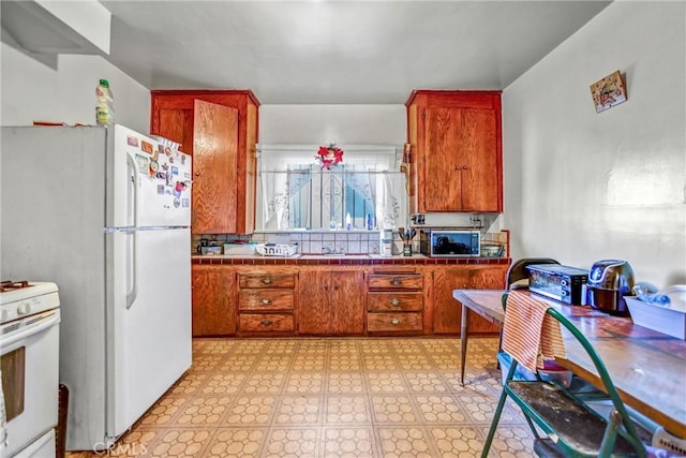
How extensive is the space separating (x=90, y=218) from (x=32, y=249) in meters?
0.32

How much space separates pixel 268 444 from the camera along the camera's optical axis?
160cm

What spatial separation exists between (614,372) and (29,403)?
216 centimetres

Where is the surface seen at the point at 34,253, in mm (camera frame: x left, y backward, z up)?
(1538, -1543, -123)

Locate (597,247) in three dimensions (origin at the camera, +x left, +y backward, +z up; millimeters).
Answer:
(-1649, -2002, -118)

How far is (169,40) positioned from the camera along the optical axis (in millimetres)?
2271

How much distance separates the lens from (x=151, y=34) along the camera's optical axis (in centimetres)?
220

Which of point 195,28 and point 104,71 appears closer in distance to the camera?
point 195,28

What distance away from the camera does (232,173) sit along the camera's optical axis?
3.08 meters

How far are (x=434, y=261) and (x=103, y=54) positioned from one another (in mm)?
3215

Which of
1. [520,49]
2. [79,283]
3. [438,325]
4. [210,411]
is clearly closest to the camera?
[79,283]

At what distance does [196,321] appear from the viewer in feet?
9.70

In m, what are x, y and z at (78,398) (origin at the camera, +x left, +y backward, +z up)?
(1.32, -1.54, -0.84)

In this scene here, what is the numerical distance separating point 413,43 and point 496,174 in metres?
1.60

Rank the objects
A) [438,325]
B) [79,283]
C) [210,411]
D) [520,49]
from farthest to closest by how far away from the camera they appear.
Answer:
[438,325] → [520,49] → [210,411] → [79,283]

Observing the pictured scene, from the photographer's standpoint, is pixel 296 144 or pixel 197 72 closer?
pixel 197 72

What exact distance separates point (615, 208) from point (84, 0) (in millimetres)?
3396

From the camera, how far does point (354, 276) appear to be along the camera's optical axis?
3.01 m

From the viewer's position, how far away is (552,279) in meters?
1.82

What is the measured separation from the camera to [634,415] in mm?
1057

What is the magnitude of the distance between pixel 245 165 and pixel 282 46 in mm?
1217

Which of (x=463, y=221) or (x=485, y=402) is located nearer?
(x=485, y=402)

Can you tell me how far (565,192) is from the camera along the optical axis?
2.31 meters
